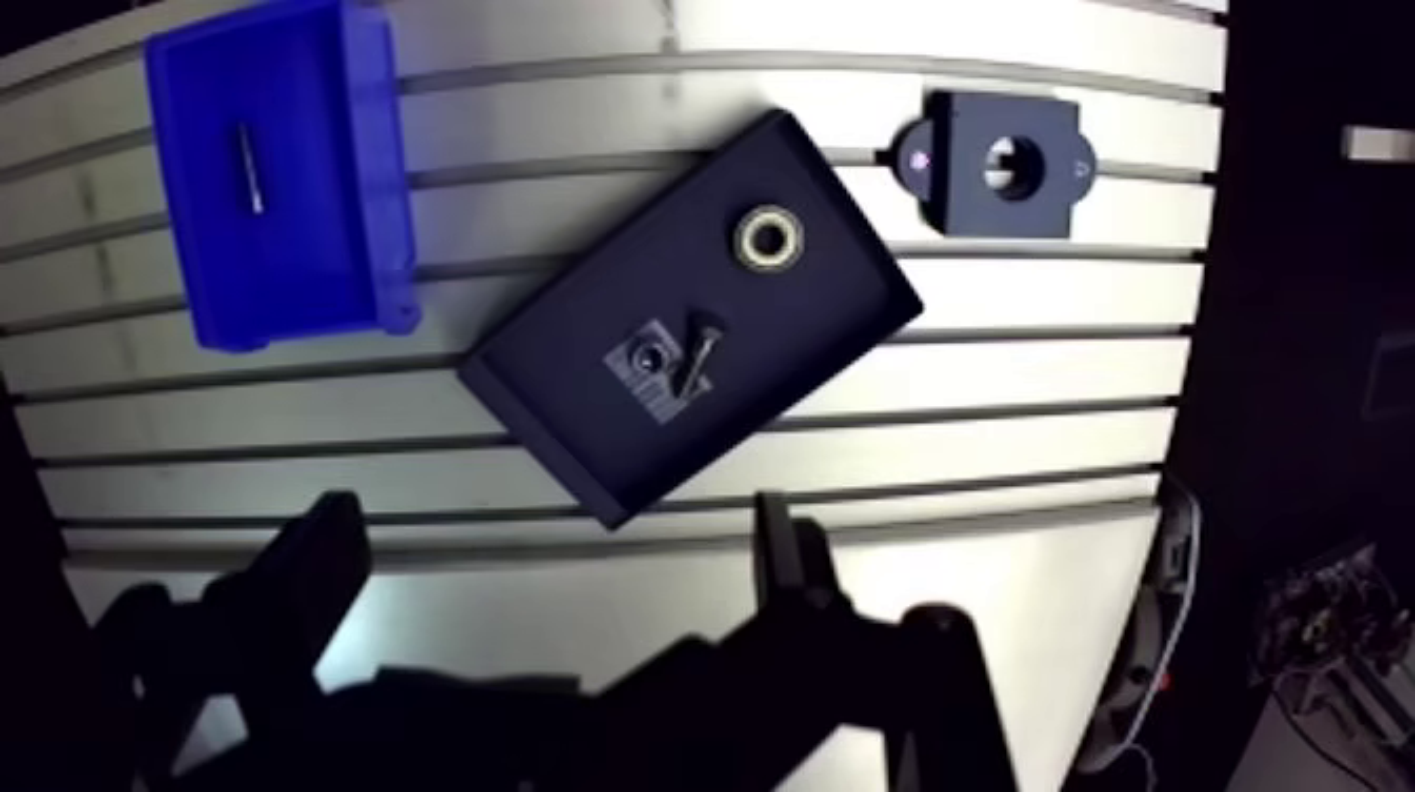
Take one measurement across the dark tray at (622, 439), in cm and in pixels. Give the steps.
True size ≈ 20.9 cm
Opposite edges: (529, 448), (854, 204)
Size in the image = √((854 − 529)² + (448 − 204)²) = 406 px
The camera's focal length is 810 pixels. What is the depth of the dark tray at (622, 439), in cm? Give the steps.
Distance = focal length × true size / size in the image = 810 × 20.9 / 406 = 41.7 cm
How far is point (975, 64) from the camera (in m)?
0.379
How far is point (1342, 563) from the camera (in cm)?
176.0
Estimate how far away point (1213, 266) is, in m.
1.424
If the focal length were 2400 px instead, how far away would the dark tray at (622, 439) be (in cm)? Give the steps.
Distance = focal length × true size / size in the image = 2400 × 20.9 / 406 = 123.5 cm
